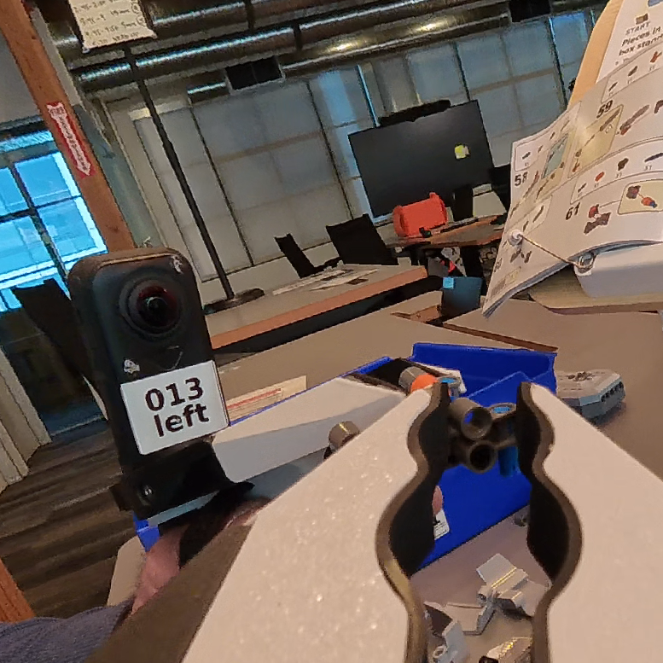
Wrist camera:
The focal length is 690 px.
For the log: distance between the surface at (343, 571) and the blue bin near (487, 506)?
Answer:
approx. 0.409 m
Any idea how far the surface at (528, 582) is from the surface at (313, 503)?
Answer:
approx. 0.322 m
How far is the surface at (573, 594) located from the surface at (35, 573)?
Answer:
approx. 3.622 m
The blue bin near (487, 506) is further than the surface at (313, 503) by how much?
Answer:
approx. 0.368 m
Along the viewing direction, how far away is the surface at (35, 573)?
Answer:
approx. 3.270 m
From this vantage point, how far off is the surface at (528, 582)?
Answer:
approx. 0.371 m
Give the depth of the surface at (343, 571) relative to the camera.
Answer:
approx. 0.084 m
